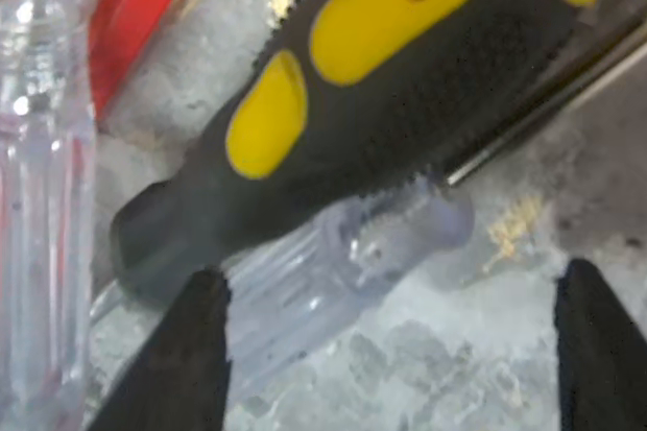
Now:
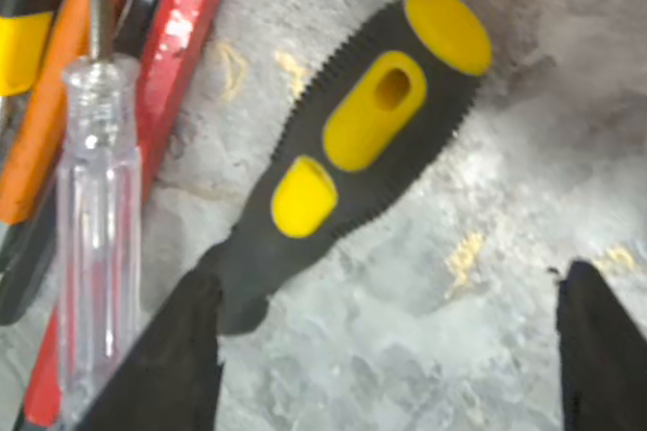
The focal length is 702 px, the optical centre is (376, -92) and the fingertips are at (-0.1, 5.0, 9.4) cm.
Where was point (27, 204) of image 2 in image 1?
out of view
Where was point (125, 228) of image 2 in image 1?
[73, 213]
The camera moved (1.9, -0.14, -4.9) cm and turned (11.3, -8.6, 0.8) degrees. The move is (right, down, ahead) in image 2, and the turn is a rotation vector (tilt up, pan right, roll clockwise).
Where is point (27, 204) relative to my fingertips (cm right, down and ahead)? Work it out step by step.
In image 1: out of view, so can't triangulate
Estimated depth ≈ 17.6 cm
Right of the camera ≈ -8.7 cm
Down from the camera ≈ 7.0 cm
Offset = (right, down, depth) - fingertips = (-8.7, 7.0, 17.6) - (-0.1, 5.0, 9.4) = (-8.6, 2.0, 8.2) cm
If I closed now, would that point be between the fingertips? no
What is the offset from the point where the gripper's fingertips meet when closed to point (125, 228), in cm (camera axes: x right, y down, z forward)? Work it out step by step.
In image 1: (73, 213)
Lens distortion: small
Without the rotation = (73, 213) rotated by (-11.3, 8.6, -0.8) degrees = (171, 377)
Shift in y = 377 - 228 = 149 px
Pixels from centre = 377 - (-92) = 469 px
Depth = (focal length · move down - pixels from centre · move ahead) / shift = (702 · (-0.14) - 469 · (-4.9)) / 149 = (-98.28 - (-2298.1)) / 149 = 2199.82 / 149 = 14.8 cm
Right of the camera ≈ -5.3 cm
Down from the camera ≈ 6.3 cm
Offset = (right, down, depth) - fingertips = (-5.3, 6.3, 14.8) - (-0.1, 5.0, 9.4) = (-5.2, 1.3, 5.4) cm
If I closed now, would that point be between the fingertips? no
